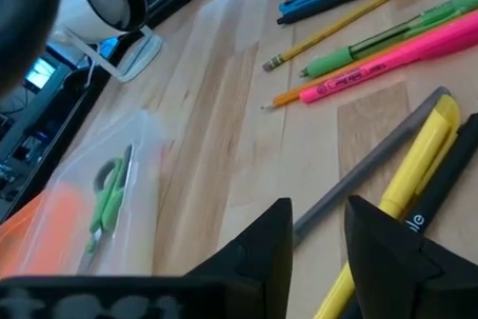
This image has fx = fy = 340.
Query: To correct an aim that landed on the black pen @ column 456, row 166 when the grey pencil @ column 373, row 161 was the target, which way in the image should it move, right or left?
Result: left
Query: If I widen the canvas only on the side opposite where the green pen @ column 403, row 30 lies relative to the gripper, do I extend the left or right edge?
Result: left
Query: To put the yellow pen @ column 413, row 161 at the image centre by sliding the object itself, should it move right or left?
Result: left
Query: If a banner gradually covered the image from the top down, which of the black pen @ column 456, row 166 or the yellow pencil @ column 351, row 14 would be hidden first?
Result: the yellow pencil
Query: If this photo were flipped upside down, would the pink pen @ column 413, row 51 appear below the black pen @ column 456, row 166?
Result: yes
